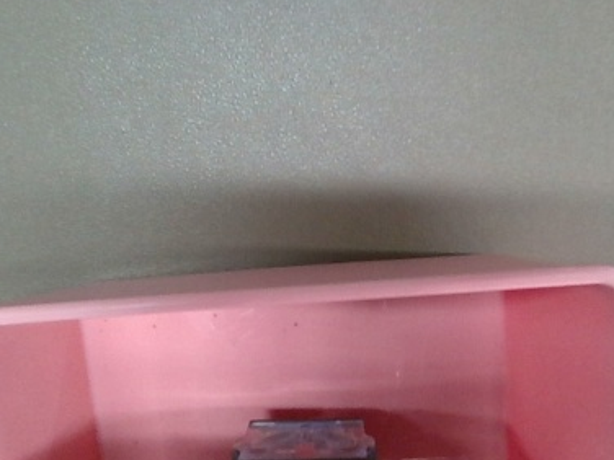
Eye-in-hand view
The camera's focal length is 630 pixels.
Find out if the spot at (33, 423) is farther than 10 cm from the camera yep
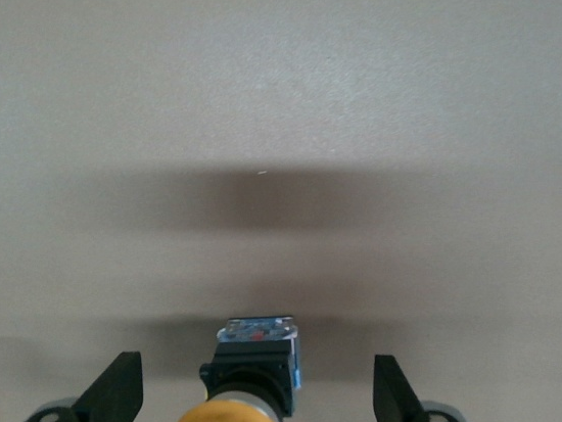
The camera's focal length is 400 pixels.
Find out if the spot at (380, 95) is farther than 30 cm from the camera nope
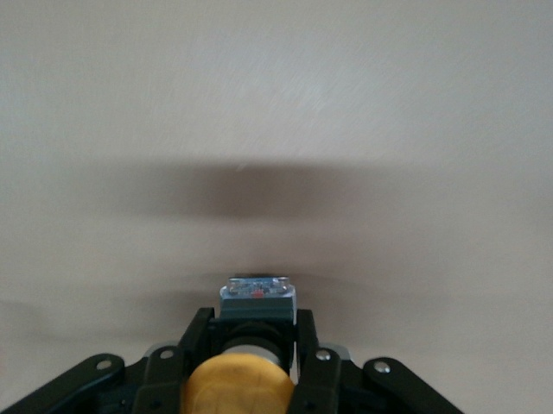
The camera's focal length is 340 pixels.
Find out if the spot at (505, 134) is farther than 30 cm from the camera nope
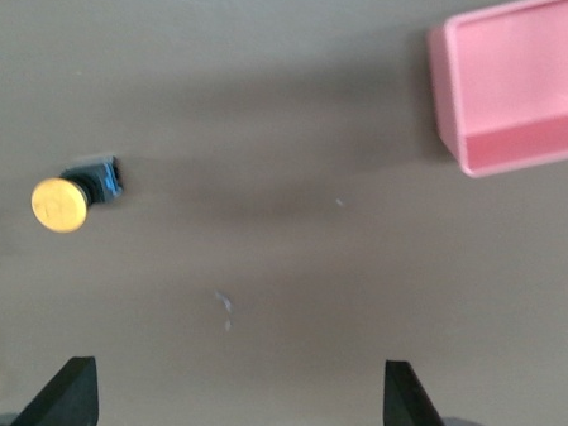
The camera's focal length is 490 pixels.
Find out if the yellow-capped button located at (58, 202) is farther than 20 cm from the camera yep
